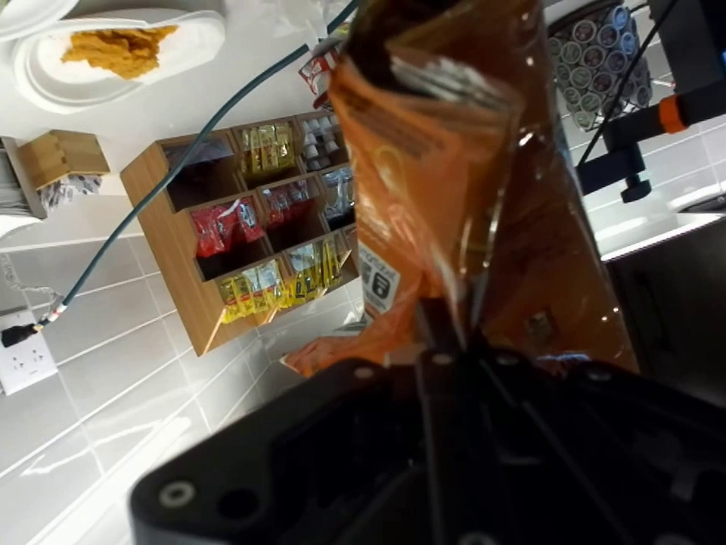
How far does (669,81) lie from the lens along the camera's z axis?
1591 mm

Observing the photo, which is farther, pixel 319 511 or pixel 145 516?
pixel 319 511

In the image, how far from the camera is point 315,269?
1240 mm

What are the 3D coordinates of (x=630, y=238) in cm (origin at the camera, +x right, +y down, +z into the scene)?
(88.3, -11.1, 188.3)

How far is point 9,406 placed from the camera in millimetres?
824

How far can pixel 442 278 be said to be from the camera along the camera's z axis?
14.3 centimetres

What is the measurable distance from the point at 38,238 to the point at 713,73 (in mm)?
1440

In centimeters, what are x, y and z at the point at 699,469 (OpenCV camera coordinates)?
(6.2, 3.6, 10.5)

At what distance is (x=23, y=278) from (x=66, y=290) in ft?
0.306

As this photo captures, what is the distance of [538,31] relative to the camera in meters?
0.135

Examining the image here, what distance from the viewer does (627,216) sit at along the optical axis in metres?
1.871

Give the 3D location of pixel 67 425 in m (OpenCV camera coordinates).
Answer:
(-0.505, 0.262, 0.927)

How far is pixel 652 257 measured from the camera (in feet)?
5.176

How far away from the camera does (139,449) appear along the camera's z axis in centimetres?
108.9

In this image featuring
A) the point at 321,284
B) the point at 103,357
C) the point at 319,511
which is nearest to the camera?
the point at 319,511

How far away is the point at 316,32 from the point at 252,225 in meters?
0.564

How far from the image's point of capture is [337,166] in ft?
4.242

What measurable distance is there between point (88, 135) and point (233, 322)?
45.9 centimetres

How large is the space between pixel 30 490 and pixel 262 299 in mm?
501

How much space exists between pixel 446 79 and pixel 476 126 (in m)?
0.014

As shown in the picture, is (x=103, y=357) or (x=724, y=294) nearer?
(x=103, y=357)

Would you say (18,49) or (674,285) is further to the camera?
(674,285)

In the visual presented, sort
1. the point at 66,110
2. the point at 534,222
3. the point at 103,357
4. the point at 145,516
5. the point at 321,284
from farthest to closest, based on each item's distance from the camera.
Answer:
the point at 321,284, the point at 103,357, the point at 66,110, the point at 534,222, the point at 145,516
